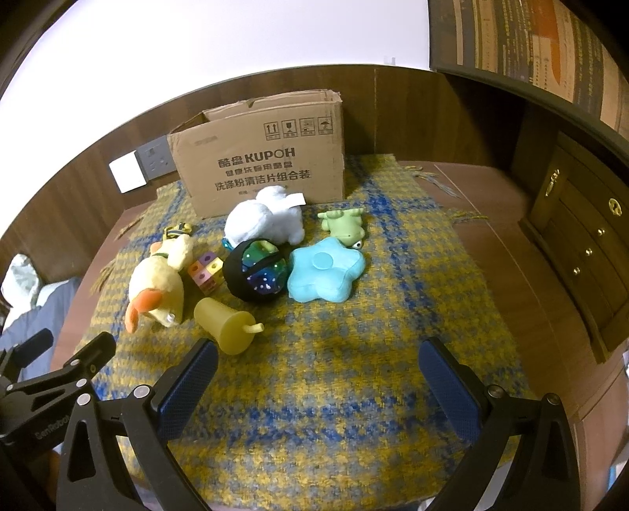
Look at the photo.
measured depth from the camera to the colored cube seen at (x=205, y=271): 10 inches.
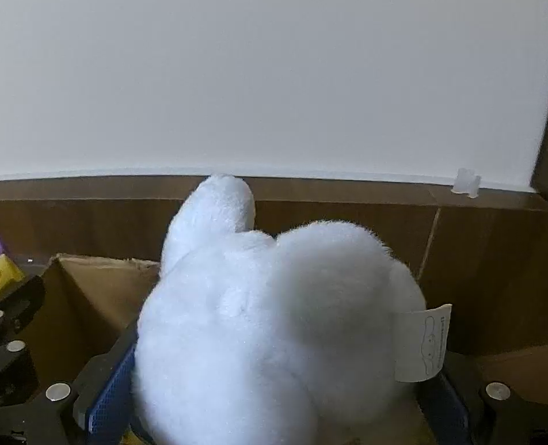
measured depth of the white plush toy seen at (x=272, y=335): 3 inches.
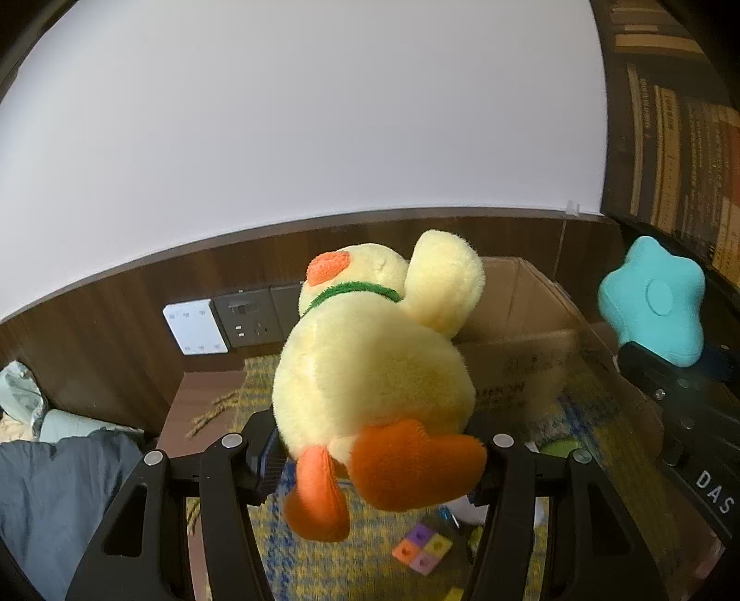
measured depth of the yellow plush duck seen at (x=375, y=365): 3 inches.
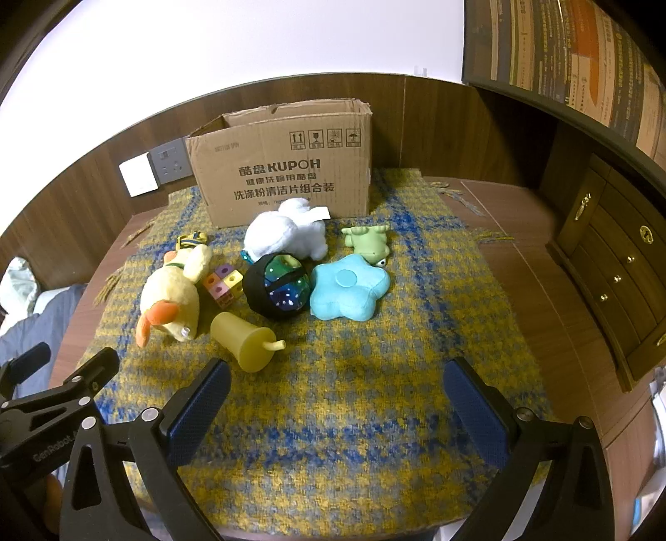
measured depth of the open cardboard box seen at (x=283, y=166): 11 inches.
